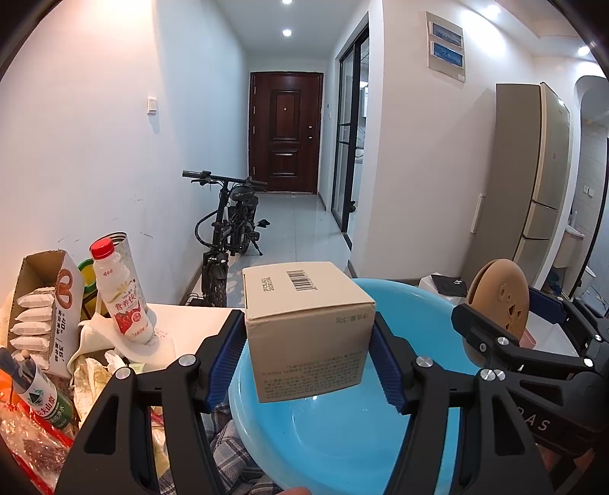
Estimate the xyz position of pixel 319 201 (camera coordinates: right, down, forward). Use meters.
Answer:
(0.256, -0.824, 3.629)

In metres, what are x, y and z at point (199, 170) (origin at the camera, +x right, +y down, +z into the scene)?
(-0.822, -0.665, 1.634)

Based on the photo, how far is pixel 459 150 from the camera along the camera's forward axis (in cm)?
122.0

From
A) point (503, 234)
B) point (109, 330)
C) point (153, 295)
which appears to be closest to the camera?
point (109, 330)

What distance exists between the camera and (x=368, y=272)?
1660 mm

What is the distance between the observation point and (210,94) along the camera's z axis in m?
1.578

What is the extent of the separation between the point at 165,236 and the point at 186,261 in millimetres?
361

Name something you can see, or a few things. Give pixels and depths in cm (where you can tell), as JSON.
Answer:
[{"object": "green-labelled bottle", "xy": [42, 396]}, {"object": "plaid cloth", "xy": [228, 438], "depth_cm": 18.4}, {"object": "red-capped milk drink bottle", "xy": [122, 297], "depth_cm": 27.2}, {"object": "beige cardboard box", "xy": [308, 328], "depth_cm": 9.3}, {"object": "bicycle", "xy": [228, 235]}, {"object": "blue plastic basin", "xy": [343, 438], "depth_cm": 21.8}]

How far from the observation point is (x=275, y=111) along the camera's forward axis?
3221 millimetres

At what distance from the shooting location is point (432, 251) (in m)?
1.590

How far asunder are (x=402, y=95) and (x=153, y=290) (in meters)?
1.801

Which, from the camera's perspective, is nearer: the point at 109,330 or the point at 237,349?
the point at 237,349

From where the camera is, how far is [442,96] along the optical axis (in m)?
1.045

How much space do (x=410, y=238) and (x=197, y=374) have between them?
1677 mm

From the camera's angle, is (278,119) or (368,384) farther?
(278,119)

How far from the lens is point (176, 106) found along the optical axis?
1079mm

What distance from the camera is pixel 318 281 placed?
11.6 cm

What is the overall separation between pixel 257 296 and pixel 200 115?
6.353ft
